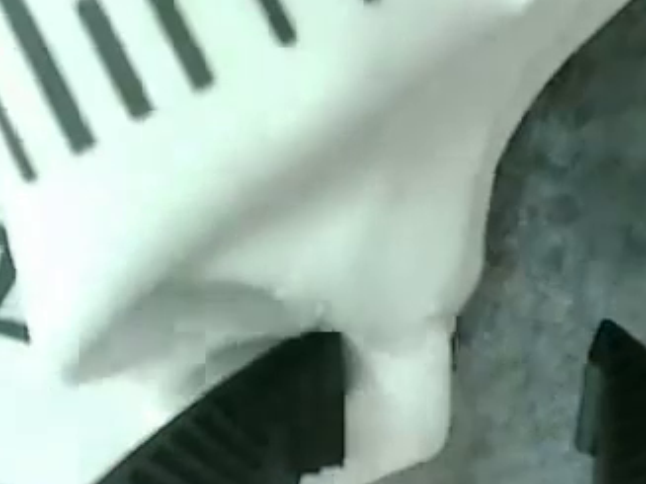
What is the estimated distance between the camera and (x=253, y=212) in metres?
0.089

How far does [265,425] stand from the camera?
0.359ft

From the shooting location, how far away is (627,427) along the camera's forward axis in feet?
0.349

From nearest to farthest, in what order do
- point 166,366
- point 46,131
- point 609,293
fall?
point 46,131, point 166,366, point 609,293

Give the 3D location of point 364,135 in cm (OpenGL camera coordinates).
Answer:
(0.4, 1.1, -9.2)

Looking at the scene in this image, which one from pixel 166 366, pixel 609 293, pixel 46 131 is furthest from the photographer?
pixel 609 293

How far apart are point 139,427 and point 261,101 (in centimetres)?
5.0

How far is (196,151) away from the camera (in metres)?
0.083

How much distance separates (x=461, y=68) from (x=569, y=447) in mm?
80

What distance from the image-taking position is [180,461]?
0.103 metres

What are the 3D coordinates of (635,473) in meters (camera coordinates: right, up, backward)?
(0.035, -0.026, -0.098)

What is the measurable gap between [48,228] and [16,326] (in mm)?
35

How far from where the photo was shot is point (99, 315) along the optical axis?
89mm

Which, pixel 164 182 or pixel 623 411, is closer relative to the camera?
pixel 164 182

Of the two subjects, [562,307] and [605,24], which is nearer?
[605,24]

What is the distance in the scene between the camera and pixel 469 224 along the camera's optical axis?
10.3 centimetres

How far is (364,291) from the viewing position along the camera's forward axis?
0.320 ft

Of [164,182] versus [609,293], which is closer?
[164,182]

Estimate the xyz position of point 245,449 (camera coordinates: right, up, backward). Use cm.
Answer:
(-0.9, -2.4, -10.5)

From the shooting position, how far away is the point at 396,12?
3.24 inches

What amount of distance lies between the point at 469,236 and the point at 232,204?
0.030 metres
